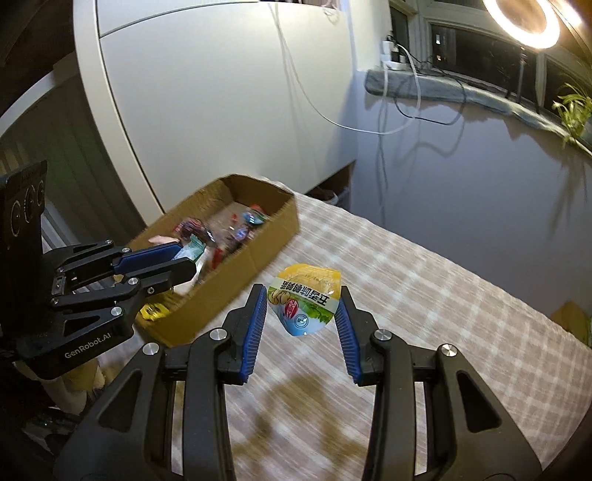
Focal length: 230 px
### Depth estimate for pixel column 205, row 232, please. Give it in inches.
about 12.2 in

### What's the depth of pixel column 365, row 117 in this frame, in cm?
about 63.3 cm

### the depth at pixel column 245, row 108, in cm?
about 39.7 cm

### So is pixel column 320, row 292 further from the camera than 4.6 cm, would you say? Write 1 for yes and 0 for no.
1

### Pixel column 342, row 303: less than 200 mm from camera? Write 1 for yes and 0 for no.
1

